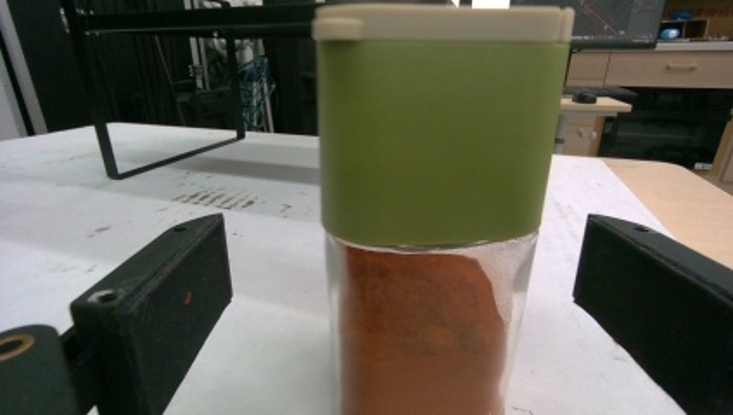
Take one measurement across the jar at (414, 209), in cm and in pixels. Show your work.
Real size ~ 5.6 cm
Opposite edges: (322, 209), (541, 209)
Apparent size = 541 - 322 = 219 px
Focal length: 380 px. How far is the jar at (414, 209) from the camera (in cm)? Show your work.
Depth = focal length * real size / apparent size = 380 * 5.6 / 219 = 9.7 cm
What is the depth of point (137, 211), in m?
0.298
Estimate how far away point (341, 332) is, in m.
0.109
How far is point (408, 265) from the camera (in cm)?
9.4
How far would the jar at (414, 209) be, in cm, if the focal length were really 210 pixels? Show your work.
Depth = focal length * real size / apparent size = 210 * 5.6 / 219 = 5.4 cm
